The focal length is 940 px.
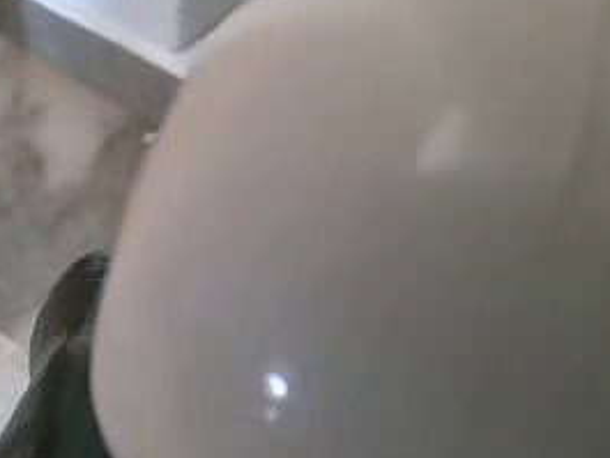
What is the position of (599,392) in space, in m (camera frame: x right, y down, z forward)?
(0.020, 0.011, 0.067)

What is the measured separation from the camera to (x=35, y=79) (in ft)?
3.471

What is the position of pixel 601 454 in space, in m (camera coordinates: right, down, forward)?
(0.020, 0.016, 0.067)

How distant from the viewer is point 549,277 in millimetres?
67

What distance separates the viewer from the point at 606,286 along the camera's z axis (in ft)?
0.223

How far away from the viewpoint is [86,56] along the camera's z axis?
3.358 ft

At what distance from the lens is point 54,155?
0.991m

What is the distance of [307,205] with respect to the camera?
0.224 feet

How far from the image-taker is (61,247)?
0.919m

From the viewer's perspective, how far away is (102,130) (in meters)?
1.019

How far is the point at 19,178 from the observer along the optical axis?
96.7 centimetres
